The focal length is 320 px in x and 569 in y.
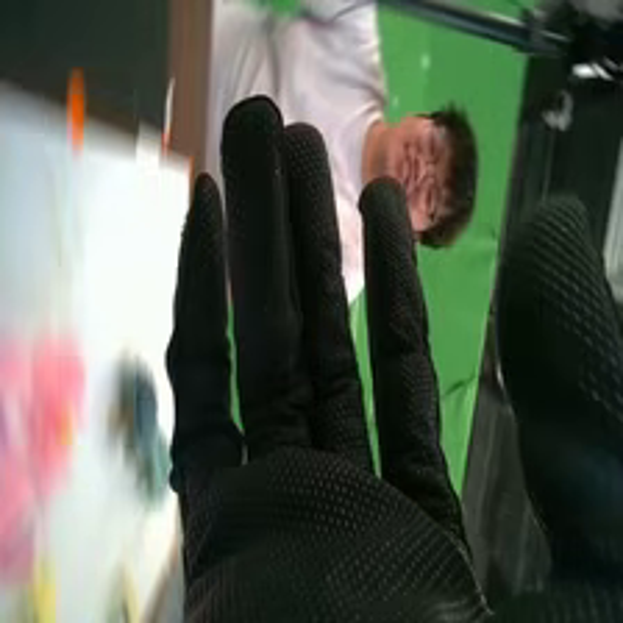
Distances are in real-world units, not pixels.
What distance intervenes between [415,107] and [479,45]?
0.34 metres

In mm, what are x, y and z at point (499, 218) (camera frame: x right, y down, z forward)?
(915, -254, 1548)

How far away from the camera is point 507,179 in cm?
154.6

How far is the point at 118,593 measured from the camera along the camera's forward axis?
299mm

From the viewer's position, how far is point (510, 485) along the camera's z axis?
2.32m

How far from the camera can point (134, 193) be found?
0.27m

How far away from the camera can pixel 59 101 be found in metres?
0.18

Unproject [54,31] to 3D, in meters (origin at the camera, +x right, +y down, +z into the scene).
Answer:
(-0.146, -0.088, 0.175)

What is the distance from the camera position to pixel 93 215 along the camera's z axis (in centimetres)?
21.9

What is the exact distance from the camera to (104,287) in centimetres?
23.8

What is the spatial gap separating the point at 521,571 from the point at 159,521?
2528 millimetres

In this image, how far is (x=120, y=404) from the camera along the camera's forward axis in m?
0.27

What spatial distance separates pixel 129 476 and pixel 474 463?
8.904ft

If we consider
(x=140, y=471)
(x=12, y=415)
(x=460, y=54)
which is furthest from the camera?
(x=460, y=54)

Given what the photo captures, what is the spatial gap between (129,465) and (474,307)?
153.3 centimetres

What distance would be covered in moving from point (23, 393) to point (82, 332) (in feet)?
0.15

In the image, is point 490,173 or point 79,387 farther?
point 490,173

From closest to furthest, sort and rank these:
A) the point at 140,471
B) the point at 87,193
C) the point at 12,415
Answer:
the point at 12,415, the point at 87,193, the point at 140,471

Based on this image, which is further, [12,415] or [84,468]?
[84,468]

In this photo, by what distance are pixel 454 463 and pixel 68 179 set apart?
5.305 ft

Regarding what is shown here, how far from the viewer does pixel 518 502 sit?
2.24 meters

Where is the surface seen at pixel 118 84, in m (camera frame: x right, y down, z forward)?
(-0.147, -0.095, 0.233)

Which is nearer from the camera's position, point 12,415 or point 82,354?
point 12,415
